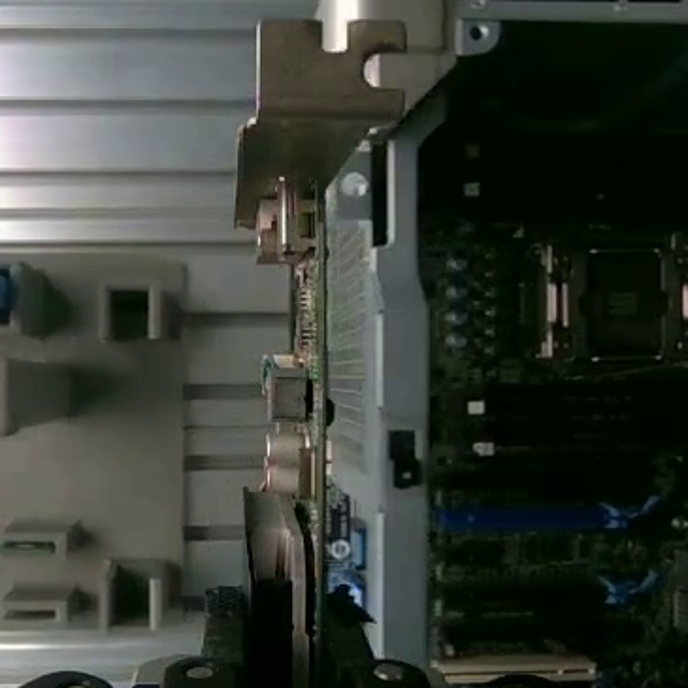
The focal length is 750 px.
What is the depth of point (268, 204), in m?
0.155
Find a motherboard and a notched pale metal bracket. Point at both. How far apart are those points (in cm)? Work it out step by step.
Motherboard: at (639, 294), depth ≈ 40.0 cm
Notched pale metal bracket: at (317, 106), depth ≈ 11.2 cm
Difference in the image plane ≈ 20.3 cm
Depth difference = 40.0 - 11.2 = 28.8 cm
Straight-line distance = sqrt(difference in the image plane^2 + depth difference^2) = sqrt(20.3^2 + 28.8^2) = 35.2 cm
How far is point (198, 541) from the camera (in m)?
0.415
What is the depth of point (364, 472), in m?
0.274
